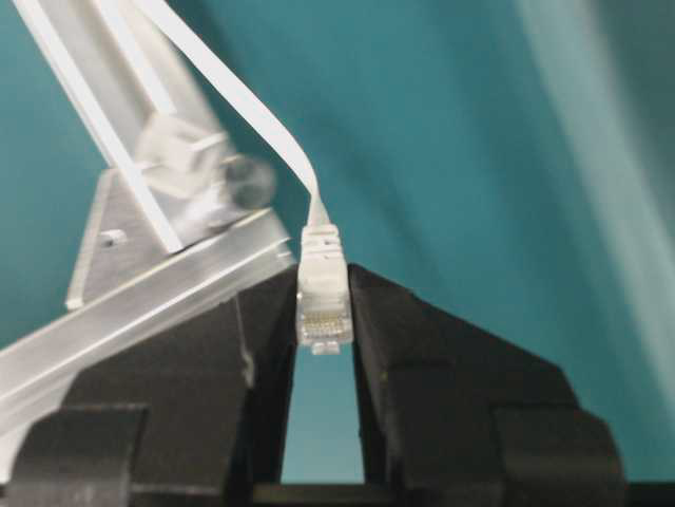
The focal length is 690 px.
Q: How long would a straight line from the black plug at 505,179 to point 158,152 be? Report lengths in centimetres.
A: Can't see any black plug
